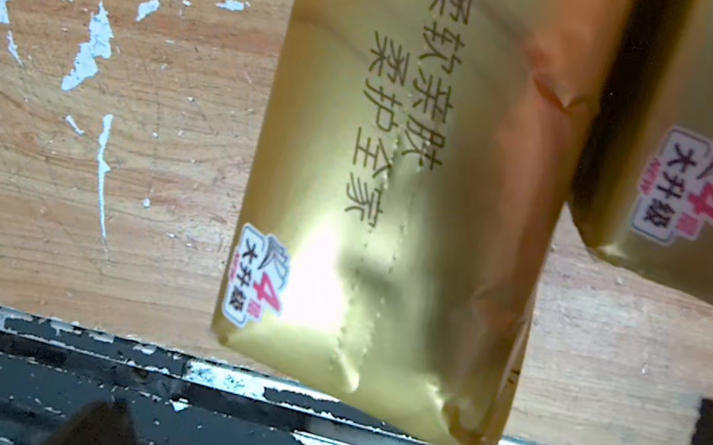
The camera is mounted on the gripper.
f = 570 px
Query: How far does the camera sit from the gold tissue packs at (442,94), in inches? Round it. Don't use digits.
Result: five inches
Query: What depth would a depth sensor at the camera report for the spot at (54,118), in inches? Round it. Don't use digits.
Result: ten inches
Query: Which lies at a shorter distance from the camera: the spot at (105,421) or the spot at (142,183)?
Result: the spot at (105,421)
